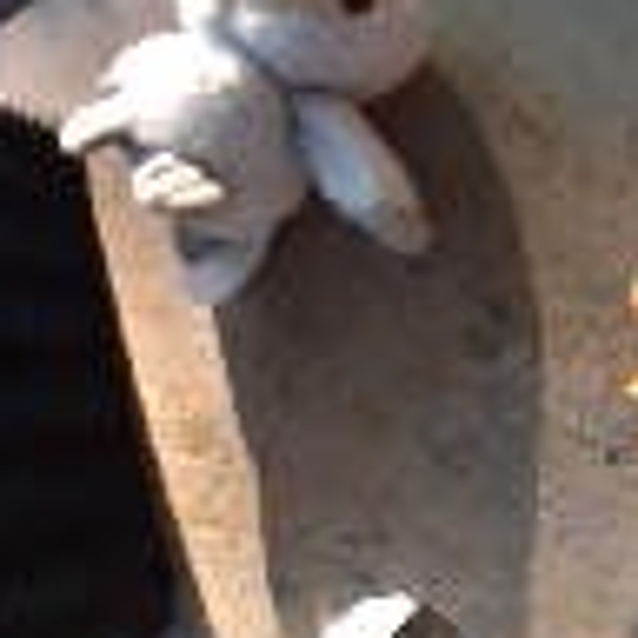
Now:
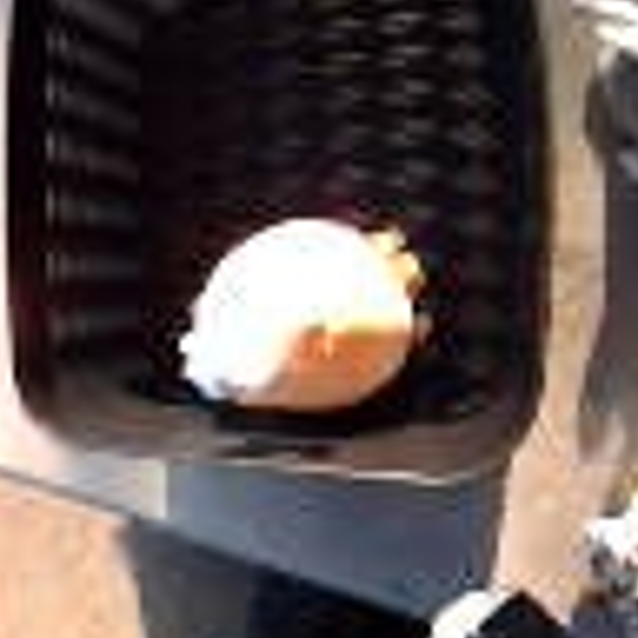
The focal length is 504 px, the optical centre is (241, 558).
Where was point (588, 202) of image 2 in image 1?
[203, 352]
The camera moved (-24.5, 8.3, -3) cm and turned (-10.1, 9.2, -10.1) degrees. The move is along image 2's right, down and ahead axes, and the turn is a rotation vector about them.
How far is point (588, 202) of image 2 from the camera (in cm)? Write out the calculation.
Same point in image 1: (203, 352)
Lens distortion: too large to triangulate
Depth by eye ≈ 22.9 cm
